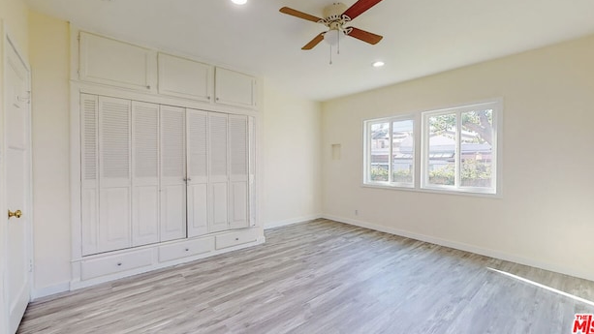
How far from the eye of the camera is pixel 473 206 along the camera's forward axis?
3793mm

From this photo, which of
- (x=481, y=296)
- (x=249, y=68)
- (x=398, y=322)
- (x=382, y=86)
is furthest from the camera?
(x=382, y=86)

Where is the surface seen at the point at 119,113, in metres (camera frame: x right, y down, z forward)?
(-2.06, -0.62, 3.05)

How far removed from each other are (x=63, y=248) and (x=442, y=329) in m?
3.69

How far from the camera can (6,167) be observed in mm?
1824

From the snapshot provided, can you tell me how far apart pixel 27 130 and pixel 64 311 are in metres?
1.71

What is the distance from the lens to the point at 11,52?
1.98m

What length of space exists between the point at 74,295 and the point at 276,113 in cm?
401

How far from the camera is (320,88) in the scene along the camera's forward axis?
16.6ft

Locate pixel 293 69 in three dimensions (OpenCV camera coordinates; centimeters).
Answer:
(-6, -152, 402)

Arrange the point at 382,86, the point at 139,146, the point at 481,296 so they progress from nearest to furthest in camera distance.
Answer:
the point at 481,296 → the point at 139,146 → the point at 382,86

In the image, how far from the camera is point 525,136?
3318mm

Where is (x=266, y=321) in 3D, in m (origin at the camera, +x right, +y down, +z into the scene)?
(-0.25, 1.31, 2.20)

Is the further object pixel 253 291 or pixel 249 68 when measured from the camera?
pixel 249 68

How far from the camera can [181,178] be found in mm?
3513

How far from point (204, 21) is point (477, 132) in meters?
3.93

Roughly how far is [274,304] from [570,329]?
245cm

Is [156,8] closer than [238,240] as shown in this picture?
Yes

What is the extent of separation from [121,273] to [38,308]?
711mm

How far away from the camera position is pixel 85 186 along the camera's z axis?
9.34ft

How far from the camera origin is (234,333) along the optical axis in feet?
6.73

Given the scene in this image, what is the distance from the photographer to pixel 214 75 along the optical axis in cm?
377

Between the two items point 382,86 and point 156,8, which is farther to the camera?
point 382,86
